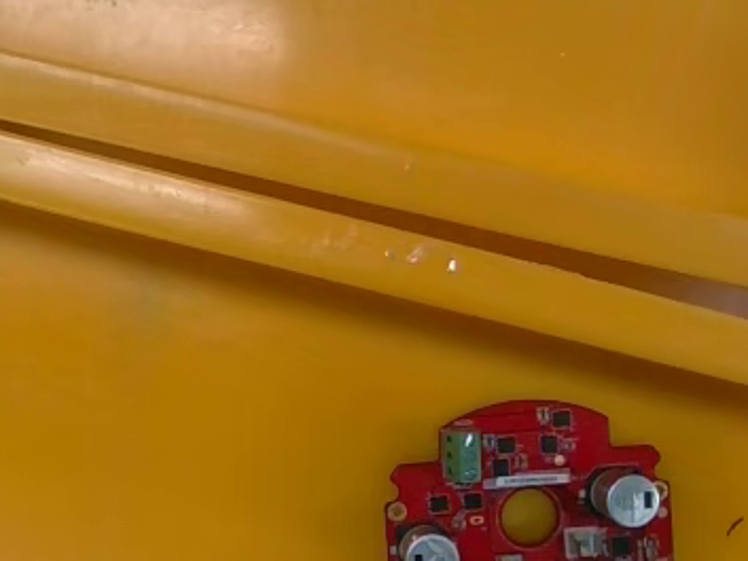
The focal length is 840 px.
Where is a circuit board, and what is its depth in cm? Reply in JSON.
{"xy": [528, 540], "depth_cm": 26.9}
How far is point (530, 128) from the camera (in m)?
0.248
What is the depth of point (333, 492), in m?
0.271
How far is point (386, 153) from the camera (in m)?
0.188
